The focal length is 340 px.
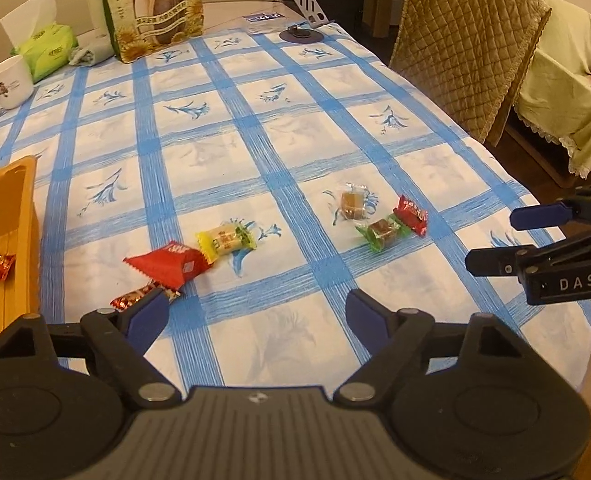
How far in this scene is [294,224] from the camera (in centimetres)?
30.1

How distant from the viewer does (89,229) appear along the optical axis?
0.285 meters

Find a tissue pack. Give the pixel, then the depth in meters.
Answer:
(46, 44), 0.471 meters

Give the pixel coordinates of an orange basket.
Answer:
(14, 214)

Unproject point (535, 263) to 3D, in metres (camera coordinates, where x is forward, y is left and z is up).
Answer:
(0.155, -0.133, -0.016)

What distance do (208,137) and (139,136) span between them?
0.089 m

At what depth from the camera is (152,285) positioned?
0.238m

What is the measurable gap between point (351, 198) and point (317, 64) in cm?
30.2

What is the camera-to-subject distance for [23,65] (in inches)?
15.96

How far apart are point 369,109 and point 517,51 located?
20.38 inches

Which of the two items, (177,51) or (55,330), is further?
(177,51)

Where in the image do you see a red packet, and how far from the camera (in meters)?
(168,269), 0.222 meters

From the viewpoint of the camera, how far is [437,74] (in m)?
0.817

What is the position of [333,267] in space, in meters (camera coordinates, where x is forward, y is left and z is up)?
(0.277, -0.031, -0.022)

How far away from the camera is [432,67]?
82.0cm

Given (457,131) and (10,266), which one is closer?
(10,266)

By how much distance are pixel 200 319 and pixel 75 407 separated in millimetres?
198

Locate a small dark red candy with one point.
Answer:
[131, 299]

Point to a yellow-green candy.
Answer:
(226,240)

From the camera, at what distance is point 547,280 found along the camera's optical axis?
0.145 meters

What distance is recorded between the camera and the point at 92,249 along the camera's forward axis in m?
0.272

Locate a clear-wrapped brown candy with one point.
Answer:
(352, 201)

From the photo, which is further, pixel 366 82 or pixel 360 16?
pixel 360 16
